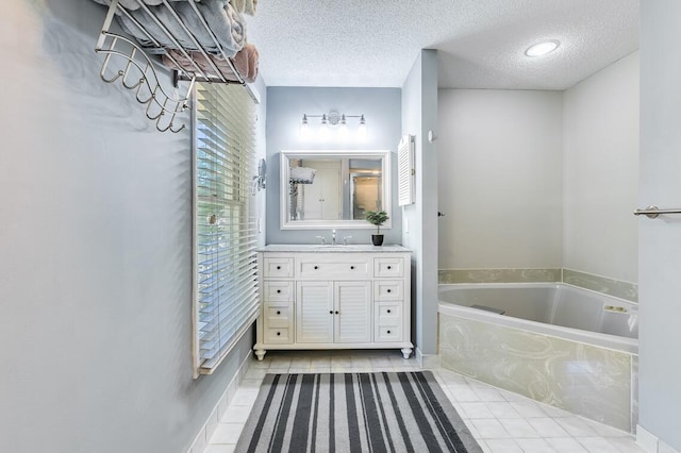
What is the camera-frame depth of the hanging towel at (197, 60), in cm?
129.2
